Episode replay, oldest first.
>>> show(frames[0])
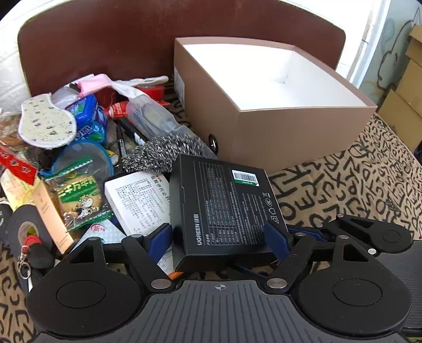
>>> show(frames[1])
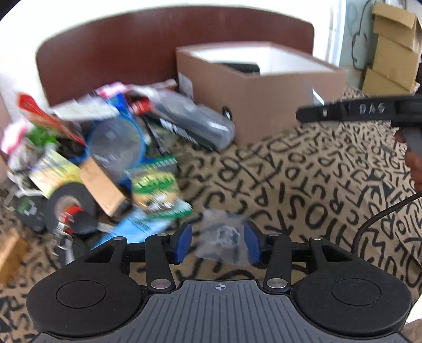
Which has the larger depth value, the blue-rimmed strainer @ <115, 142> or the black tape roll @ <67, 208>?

the blue-rimmed strainer

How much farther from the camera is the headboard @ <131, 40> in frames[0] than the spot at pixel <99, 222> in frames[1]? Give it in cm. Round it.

9 cm

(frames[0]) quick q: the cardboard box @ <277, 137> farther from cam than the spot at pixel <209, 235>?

yep

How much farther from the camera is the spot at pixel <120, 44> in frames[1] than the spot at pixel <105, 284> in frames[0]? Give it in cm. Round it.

26 cm

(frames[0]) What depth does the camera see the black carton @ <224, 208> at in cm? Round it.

~15 cm

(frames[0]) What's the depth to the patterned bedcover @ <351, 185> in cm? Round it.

~29 cm

